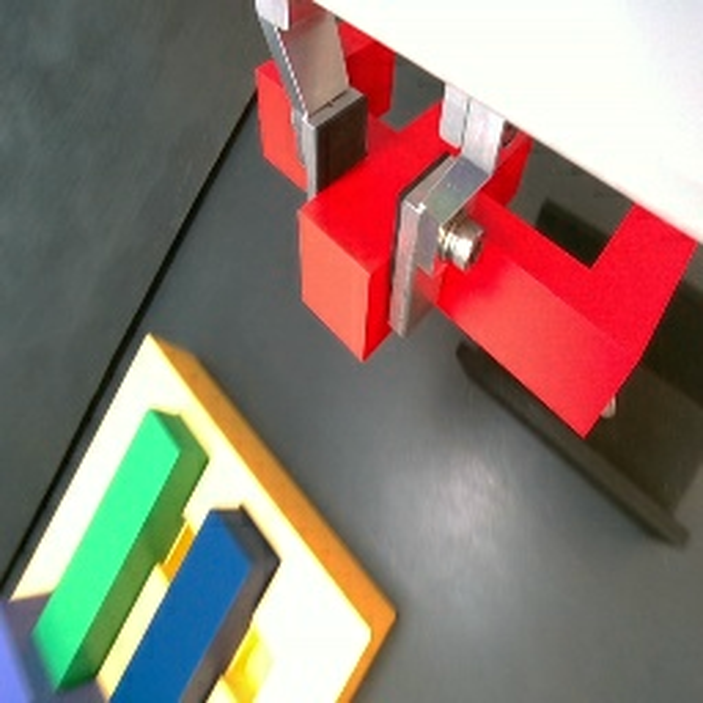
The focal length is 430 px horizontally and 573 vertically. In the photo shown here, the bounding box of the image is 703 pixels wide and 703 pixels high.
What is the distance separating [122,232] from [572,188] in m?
0.37

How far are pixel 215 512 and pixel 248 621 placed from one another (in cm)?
5.6

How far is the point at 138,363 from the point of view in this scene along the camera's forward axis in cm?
32.5

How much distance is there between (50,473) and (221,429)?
234 mm

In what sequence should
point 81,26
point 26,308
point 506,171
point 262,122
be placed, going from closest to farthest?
point 506,171, point 262,122, point 81,26, point 26,308

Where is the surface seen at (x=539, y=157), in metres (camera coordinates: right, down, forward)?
(0.133, -0.100, 0.289)

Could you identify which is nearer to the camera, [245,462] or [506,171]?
[506,171]

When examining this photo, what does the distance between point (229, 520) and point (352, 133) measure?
0.17 meters

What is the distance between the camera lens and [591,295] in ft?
0.43

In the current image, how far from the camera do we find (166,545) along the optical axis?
0.29 m

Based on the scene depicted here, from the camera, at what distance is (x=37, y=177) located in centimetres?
36.0

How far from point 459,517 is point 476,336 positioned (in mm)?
140

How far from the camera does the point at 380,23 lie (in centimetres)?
8.5

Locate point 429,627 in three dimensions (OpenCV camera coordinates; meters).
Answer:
(0.053, 0.126, 0.263)

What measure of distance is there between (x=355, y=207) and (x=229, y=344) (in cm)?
24.1

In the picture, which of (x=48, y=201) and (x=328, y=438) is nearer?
(x=328, y=438)

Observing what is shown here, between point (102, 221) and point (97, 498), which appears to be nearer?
point (97, 498)

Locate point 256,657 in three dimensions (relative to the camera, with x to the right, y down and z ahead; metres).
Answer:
(-0.055, 0.145, 0.272)

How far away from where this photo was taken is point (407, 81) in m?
0.34

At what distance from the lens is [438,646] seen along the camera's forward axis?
0.26 metres

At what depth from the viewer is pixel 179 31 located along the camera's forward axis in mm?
369

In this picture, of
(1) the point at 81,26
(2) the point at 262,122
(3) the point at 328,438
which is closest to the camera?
(2) the point at 262,122

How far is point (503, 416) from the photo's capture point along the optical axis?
0.881 feet
